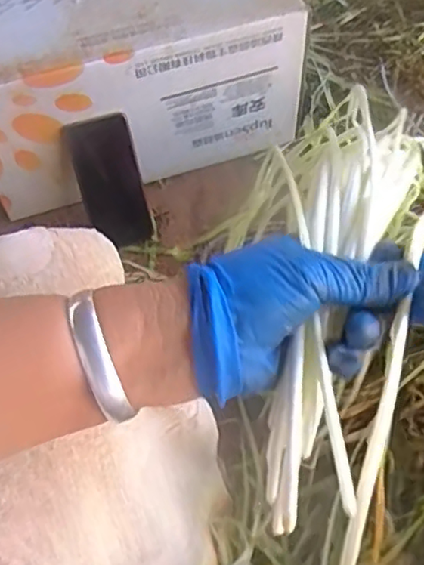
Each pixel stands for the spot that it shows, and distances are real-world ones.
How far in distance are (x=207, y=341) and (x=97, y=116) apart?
0.53m

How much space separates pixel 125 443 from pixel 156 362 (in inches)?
5.25

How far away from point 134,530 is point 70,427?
0.16 m

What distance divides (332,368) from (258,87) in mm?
577

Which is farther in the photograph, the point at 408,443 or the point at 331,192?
the point at 408,443

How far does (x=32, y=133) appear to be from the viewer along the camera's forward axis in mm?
709

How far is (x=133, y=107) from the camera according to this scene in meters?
0.73

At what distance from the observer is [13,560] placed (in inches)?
11.91

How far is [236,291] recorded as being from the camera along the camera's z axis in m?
0.26

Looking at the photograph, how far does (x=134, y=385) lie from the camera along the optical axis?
0.27 m

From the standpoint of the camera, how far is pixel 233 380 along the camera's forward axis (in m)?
0.27

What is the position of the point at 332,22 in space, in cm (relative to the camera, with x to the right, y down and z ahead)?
(21.6, -46.5, 103.0)

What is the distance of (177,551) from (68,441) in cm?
18.6

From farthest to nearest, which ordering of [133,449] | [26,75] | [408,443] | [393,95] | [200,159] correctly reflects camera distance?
[393,95], [200,159], [26,75], [408,443], [133,449]

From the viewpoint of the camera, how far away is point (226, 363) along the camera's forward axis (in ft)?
0.87

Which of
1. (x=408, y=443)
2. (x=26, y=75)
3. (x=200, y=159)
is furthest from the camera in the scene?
(x=200, y=159)

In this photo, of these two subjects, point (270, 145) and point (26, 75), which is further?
point (270, 145)

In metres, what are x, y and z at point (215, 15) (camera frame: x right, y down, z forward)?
(0.005, -0.325, 0.697)

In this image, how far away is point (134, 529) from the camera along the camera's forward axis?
41.1 cm

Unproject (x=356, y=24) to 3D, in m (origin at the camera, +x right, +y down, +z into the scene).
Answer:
(0.258, -0.459, 1.027)

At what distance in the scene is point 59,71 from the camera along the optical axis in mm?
650

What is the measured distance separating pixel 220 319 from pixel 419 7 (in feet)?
3.32
